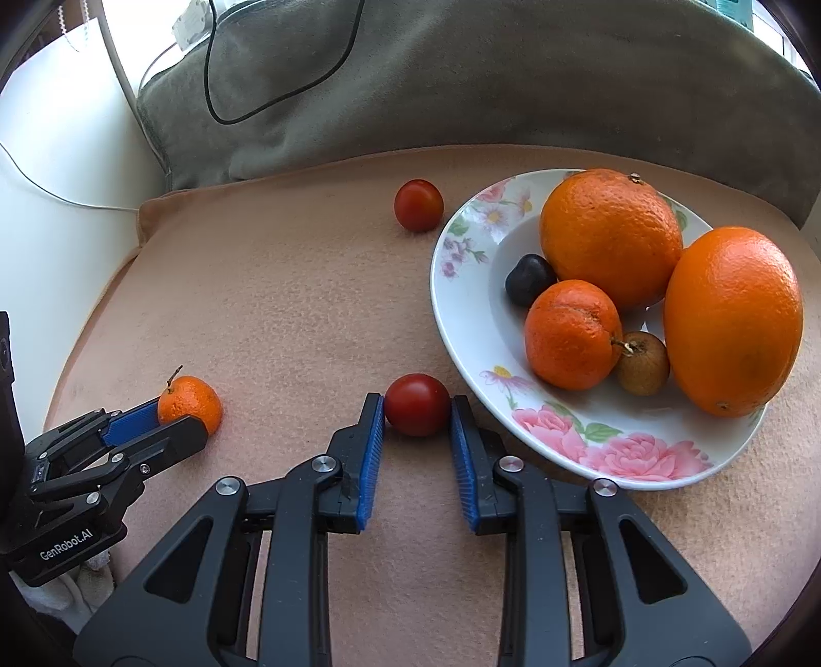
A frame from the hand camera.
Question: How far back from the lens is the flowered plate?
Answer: About 80 mm.

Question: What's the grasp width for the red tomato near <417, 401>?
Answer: About 24 mm.

